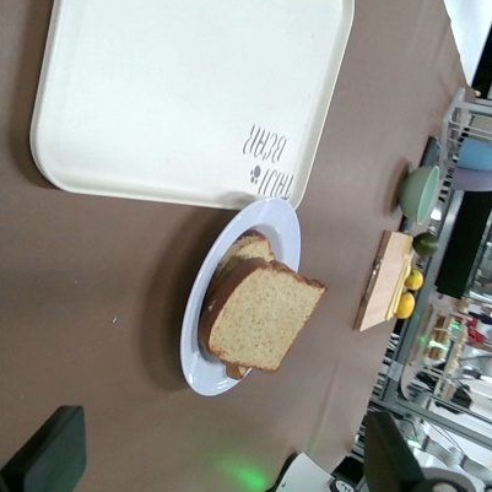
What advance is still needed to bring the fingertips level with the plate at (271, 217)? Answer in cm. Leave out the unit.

33.9

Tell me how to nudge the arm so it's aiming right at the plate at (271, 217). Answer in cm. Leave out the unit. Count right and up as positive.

(2.7, 7.1)

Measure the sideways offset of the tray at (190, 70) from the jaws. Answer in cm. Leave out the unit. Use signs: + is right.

-4.0

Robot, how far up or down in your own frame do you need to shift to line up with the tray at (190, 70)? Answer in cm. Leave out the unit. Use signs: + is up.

18.5

